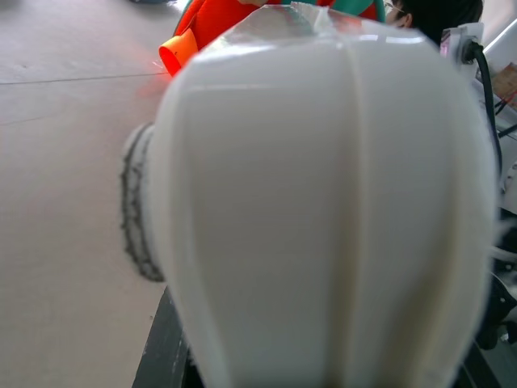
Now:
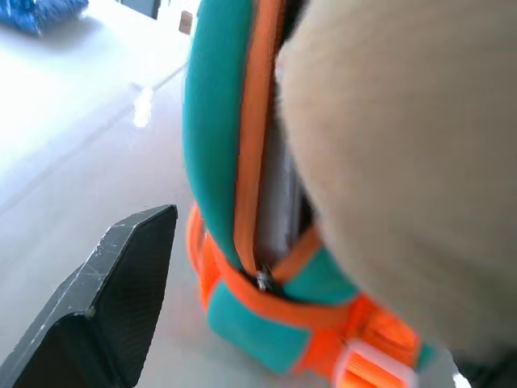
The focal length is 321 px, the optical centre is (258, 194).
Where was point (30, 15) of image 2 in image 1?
out of view
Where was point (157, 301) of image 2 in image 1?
on the gripper
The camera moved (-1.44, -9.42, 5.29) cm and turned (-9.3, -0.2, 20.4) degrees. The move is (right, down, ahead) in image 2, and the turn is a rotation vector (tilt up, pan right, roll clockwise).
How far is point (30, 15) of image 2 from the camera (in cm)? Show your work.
Same point in image 1: out of view, so can't triangulate
Depth ~ 37.5 cm
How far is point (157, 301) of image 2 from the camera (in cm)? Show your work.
Same point in image 1: it moves with the camera, so can't triangulate
Depth ~ 8.0 cm
